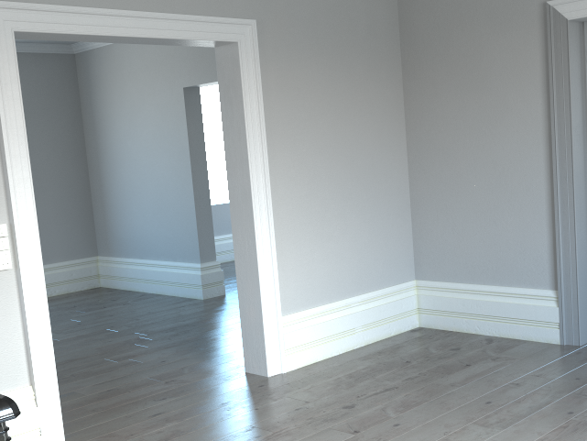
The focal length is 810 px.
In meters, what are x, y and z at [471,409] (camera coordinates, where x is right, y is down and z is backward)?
(0.92, 0.98, -4.15)

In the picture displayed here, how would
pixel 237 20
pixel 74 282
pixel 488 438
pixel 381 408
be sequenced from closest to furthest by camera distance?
pixel 488 438
pixel 381 408
pixel 237 20
pixel 74 282

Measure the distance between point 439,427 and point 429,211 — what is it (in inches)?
91.4

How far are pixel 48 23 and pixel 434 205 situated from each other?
9.87ft

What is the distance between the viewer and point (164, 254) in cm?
856

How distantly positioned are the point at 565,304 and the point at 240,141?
92.4 inches

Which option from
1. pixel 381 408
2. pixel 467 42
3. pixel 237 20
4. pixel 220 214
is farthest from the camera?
pixel 220 214

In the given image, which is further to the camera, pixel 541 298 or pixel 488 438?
pixel 541 298

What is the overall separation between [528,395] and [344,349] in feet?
5.12

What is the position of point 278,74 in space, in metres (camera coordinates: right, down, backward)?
(-0.09, -0.92, -5.17)

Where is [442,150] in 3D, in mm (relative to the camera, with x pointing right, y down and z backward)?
(1074, -500, -5815)

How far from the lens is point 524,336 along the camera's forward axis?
5.44 metres

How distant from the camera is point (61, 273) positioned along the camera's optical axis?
9.19 metres

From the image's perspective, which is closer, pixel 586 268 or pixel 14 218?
pixel 14 218

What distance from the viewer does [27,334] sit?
402 cm

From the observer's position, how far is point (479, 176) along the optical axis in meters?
5.61

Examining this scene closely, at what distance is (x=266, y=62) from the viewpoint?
5.10 m

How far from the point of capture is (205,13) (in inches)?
188

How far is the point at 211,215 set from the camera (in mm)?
8201

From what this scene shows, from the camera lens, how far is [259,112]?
501cm

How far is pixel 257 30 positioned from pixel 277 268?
1.48 m

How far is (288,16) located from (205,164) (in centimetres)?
314

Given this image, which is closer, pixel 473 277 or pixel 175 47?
pixel 473 277
